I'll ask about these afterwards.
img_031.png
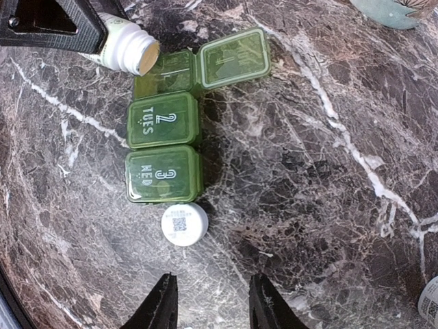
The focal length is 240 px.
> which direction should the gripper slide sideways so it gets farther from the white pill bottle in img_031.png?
Right.
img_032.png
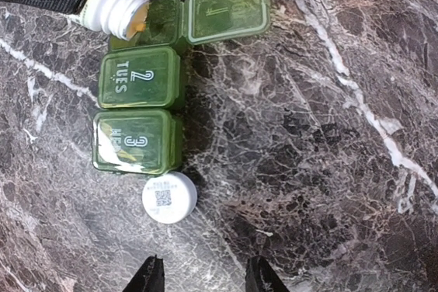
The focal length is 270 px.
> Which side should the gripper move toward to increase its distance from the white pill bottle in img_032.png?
Right.
